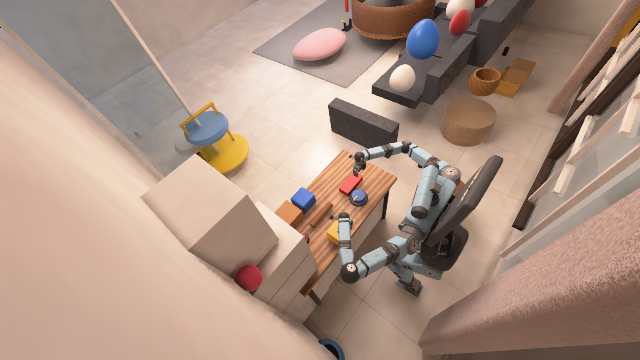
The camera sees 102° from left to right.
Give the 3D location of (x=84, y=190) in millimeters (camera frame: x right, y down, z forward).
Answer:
(-536, 24, 590)

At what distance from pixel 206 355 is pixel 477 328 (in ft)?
3.48

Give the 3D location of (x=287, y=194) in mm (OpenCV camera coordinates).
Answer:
(-410, 183, 3276)

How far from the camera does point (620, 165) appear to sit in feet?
3.49

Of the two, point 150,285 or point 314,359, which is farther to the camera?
point 314,359

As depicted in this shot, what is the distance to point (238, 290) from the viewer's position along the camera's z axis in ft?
3.68

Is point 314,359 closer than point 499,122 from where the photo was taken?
Yes

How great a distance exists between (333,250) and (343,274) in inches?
28.35

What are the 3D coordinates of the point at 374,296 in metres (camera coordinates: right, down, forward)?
(0.519, 1.110, 2.472)

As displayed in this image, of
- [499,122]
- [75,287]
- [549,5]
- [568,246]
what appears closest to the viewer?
[75,287]

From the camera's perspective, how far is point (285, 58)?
16.602 feet

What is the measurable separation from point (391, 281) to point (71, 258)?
2584mm

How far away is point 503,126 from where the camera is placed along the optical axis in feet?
11.16

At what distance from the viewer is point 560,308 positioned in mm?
588

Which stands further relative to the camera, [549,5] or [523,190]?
[549,5]

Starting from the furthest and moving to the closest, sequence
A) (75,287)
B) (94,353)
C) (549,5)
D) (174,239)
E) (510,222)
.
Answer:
(549,5)
(510,222)
(174,239)
(75,287)
(94,353)

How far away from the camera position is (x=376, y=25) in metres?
4.31

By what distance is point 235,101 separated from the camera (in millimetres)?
4538

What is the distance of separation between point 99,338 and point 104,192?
626mm

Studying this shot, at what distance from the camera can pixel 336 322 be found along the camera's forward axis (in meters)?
2.39

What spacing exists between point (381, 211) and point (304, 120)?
2.00 meters

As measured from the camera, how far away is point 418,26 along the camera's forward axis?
275.7 cm

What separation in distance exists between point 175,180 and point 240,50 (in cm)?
528.0
